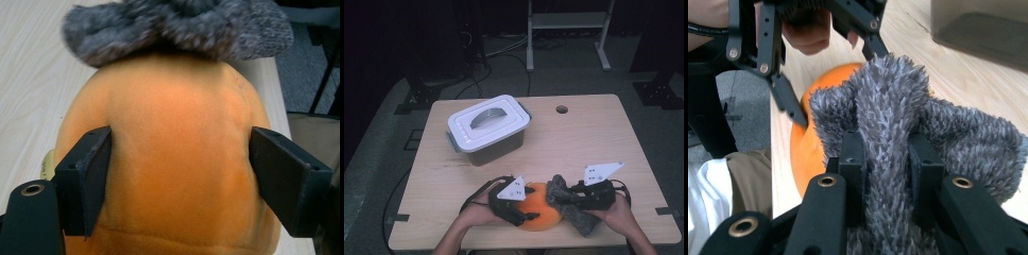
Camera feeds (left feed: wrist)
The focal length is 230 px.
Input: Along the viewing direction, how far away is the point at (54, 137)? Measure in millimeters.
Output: 203 mm.
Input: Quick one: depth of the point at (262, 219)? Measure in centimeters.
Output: Roughly 8.2 cm from the viewpoint.
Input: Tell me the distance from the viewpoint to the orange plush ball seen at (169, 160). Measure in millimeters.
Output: Close to 78 mm.
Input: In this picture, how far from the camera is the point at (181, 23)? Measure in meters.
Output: The point at (181, 23) sits about 0.101 m away.
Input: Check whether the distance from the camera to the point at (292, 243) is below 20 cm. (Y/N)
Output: Y
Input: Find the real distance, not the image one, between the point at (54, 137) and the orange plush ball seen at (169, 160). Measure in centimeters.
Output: It comes to 16.3 cm.
